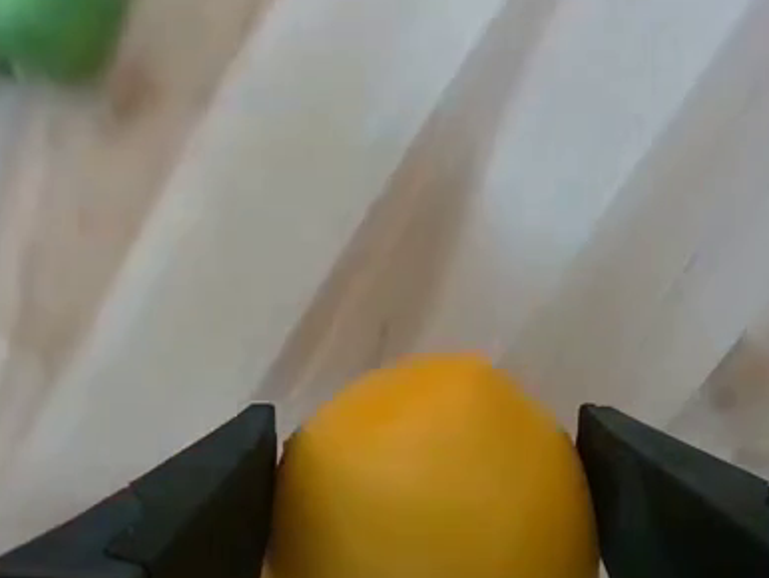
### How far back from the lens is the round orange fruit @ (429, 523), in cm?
8.5 centimeters

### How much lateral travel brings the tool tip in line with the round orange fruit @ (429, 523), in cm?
left by 0.2 centimeters

